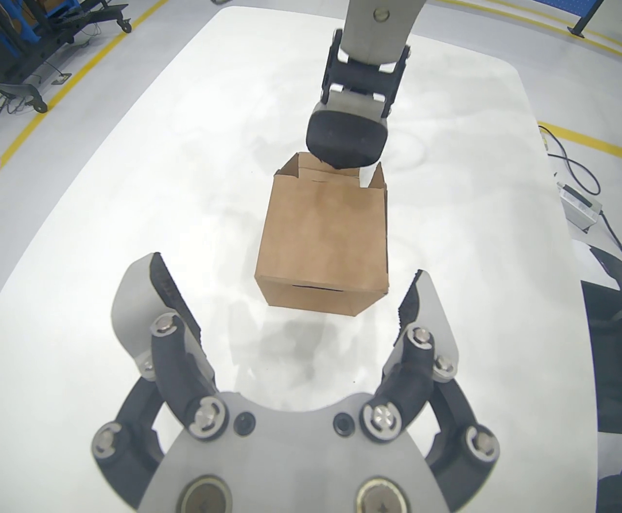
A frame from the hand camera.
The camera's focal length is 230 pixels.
In camera coordinates, pixel (54,359) has a depth of 18.8 cm.
The Euclidean distance from pixel (354,283) to pixel (54,359) measures 26.4 cm.
Pixel (192,121) has a depth from the camera of 30.4 cm.
The distance between the camera and pixel (532,261) comes out to 24.0 cm.
The distance between the camera and pixel (354,283) comes out to 13.9 cm.
Pixel (164,18) lies at roughly 170.2 cm from the camera.
